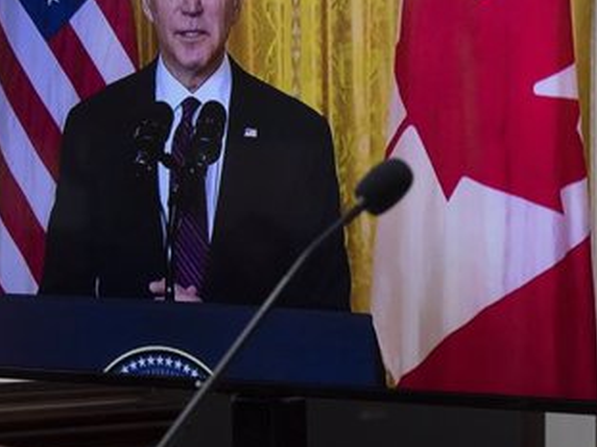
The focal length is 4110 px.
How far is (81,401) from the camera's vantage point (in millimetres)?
8936

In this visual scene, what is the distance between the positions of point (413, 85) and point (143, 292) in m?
0.70

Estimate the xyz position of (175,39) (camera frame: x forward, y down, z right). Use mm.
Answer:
(7635, -342, -228)

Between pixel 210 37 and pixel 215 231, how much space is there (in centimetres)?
36

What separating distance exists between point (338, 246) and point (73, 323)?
0.63m

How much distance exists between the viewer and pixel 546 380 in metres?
7.19

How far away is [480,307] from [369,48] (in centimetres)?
52

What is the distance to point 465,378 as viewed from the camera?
7.28 m

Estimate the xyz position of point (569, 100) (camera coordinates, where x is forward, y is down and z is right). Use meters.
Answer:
(7.08, -0.21, 0.47)

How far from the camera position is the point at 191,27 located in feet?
25.0

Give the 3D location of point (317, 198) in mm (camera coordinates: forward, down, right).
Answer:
(7417, -45, 35)

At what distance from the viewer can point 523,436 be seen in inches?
415

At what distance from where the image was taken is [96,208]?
7.73 meters

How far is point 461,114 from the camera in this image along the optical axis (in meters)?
7.24

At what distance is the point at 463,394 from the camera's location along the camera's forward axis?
7277 millimetres

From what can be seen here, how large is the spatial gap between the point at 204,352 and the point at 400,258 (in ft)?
1.39

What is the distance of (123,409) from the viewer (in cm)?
896

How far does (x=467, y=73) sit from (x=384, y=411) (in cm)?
285
